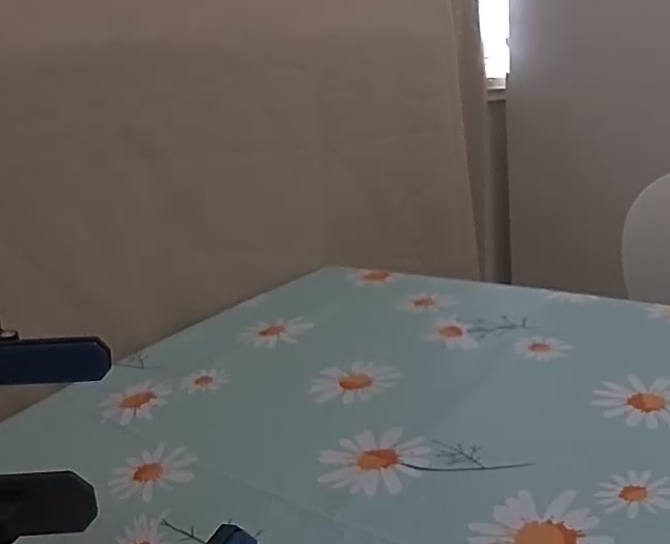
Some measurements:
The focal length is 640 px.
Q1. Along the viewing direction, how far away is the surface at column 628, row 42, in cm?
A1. 108.9 cm

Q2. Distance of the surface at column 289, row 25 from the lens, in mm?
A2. 638 mm

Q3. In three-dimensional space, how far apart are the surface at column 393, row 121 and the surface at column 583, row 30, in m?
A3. 0.618 m

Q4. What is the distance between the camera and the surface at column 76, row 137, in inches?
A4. 18.7 in

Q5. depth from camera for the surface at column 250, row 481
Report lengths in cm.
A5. 32.2 cm

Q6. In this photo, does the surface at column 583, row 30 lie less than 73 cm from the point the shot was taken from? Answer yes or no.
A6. no

